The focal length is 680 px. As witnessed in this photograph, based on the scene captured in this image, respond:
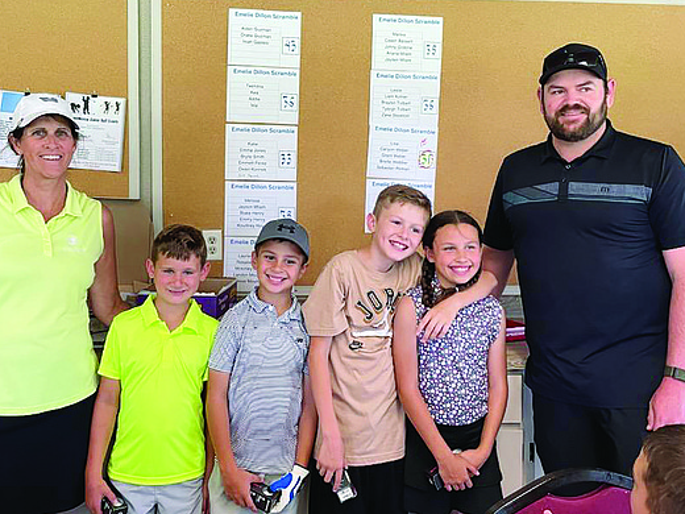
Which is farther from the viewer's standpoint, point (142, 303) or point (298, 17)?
point (298, 17)

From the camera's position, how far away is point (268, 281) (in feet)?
5.84

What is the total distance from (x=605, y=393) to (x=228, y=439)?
0.94m

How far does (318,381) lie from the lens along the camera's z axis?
1.72 meters

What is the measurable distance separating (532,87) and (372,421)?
1483 millimetres

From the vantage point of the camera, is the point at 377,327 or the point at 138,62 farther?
the point at 138,62

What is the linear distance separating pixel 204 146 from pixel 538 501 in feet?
5.77

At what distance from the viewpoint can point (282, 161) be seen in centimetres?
252

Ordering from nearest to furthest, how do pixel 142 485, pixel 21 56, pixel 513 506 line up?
1. pixel 513 506
2. pixel 142 485
3. pixel 21 56

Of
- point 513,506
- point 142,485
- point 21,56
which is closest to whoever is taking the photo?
point 513,506

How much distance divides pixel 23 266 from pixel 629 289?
148 cm

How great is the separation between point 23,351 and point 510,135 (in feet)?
6.02

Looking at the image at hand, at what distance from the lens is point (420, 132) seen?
2.56 metres

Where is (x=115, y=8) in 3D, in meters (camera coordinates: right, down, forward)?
(-0.81, -0.88, 2.41)

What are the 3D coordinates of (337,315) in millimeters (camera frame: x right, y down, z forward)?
(-12, 149, 1738)

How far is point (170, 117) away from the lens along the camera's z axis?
8.08 feet

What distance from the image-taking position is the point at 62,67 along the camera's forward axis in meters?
2.40

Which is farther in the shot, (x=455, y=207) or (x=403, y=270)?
(x=455, y=207)

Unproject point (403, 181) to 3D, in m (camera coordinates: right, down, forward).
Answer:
(0.23, -0.28, 2.56)

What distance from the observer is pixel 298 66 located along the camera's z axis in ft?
8.20

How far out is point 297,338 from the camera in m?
1.79

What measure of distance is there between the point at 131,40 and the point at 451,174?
126 centimetres

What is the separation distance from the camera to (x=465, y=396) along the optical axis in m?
1.78
